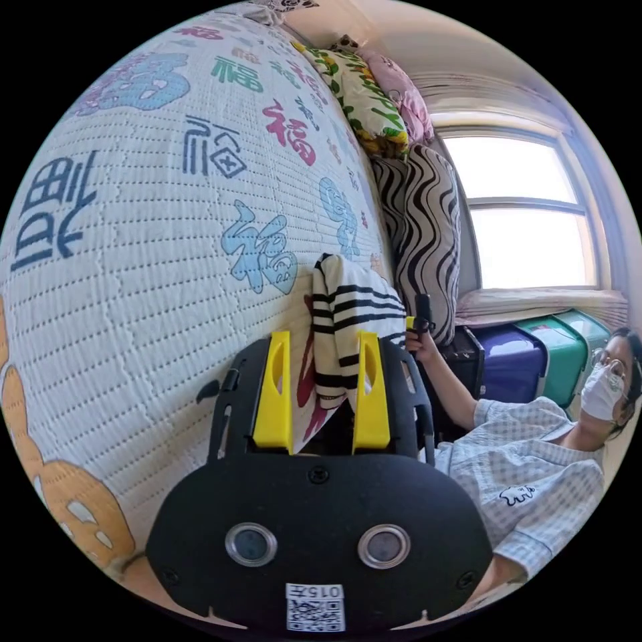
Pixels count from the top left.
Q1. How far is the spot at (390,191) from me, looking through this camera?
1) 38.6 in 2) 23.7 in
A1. 1) 38.6 in

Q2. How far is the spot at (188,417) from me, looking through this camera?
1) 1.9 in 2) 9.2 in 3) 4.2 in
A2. 3) 4.2 in

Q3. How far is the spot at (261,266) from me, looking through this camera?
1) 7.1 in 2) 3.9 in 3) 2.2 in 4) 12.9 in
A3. 1) 7.1 in

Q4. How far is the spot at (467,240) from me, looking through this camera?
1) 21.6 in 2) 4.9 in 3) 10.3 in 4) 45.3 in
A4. 4) 45.3 in

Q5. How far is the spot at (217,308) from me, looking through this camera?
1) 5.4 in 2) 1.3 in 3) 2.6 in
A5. 1) 5.4 in

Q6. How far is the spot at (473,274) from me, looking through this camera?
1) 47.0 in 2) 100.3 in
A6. 1) 47.0 in

